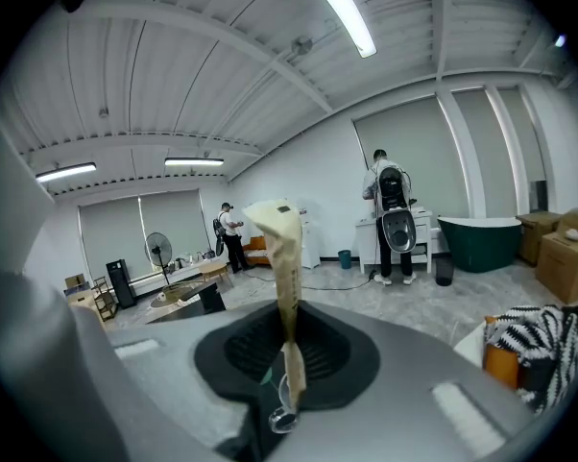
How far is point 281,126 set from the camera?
2636 millimetres

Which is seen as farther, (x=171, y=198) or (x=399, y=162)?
(x=171, y=198)

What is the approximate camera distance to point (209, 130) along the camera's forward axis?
2138mm

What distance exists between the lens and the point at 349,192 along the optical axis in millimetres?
2481

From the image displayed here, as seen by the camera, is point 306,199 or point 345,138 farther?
point 306,199

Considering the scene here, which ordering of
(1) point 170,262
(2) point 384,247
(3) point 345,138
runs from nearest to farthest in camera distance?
(2) point 384,247 → (3) point 345,138 → (1) point 170,262

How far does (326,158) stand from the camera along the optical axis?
2.593 metres

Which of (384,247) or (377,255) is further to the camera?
(377,255)

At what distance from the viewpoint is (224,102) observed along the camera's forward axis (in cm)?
161.6

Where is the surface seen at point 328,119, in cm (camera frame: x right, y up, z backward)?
(77.0, 218.1, -236.4)

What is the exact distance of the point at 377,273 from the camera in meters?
1.832

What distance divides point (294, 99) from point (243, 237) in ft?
13.579

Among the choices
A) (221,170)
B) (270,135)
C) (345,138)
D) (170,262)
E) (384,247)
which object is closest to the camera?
(384,247)

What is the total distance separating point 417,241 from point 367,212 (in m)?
1.005

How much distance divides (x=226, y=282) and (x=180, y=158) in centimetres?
264.2

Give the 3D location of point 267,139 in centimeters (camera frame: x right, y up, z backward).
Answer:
(-51.6, 214.7, -306.5)

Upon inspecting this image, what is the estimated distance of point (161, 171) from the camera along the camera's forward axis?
293.1 cm

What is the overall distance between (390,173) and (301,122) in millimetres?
2202

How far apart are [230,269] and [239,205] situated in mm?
2098

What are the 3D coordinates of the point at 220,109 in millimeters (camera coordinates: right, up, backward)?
(-1069, 1880, -1726)

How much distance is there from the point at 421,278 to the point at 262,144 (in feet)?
13.287

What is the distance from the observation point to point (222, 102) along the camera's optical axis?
1.599 m

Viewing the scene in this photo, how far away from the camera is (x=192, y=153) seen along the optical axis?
2.705 metres
